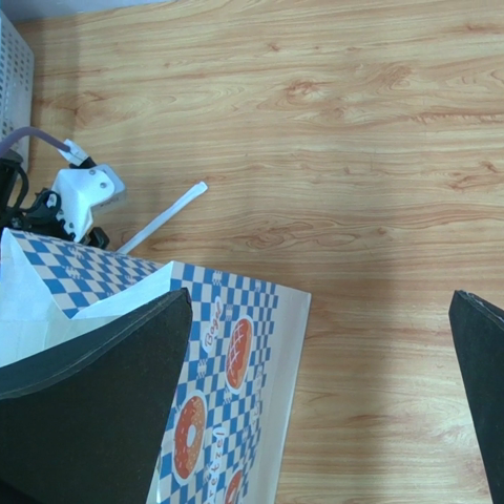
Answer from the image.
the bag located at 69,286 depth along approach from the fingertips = 0.082 meters
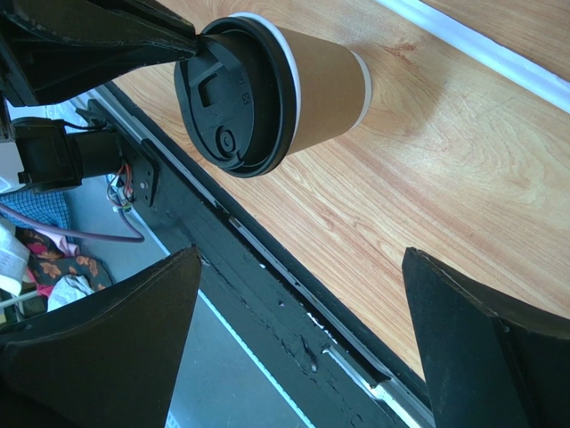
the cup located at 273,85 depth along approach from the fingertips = 0.094 meters
